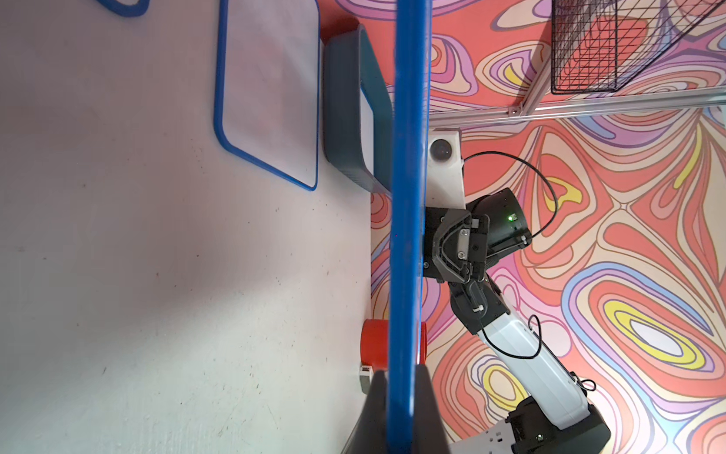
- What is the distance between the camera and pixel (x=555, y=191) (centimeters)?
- About 75.6cm
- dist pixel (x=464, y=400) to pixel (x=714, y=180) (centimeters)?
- About 82.3cm
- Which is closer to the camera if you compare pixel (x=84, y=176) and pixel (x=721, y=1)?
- Pixel (x=84, y=176)
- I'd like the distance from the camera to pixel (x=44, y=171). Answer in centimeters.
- About 15.9cm
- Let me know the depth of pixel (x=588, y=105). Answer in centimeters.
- About 74.0cm
